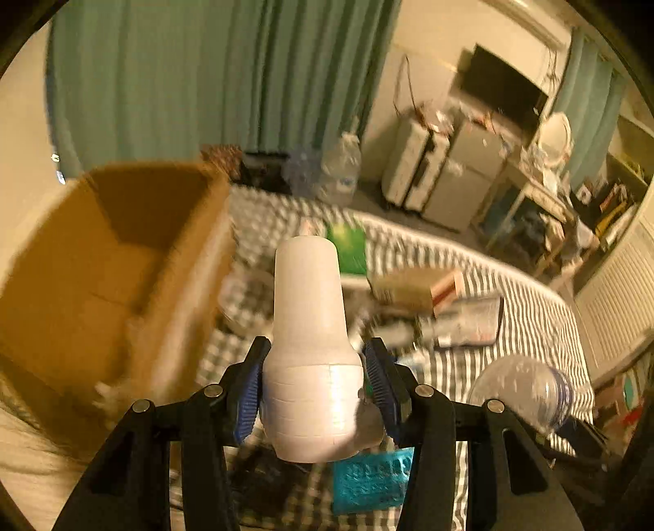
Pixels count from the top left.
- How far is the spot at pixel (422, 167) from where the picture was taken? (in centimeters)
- 134.4 cm
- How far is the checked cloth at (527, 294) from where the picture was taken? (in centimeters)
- 37.6 cm
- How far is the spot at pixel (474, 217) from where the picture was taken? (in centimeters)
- 171.4 cm
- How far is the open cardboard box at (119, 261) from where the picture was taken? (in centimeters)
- 28.1 cm
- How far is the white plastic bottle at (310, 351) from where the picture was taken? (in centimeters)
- 9.4 cm
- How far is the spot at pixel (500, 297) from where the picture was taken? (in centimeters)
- 27.7 cm
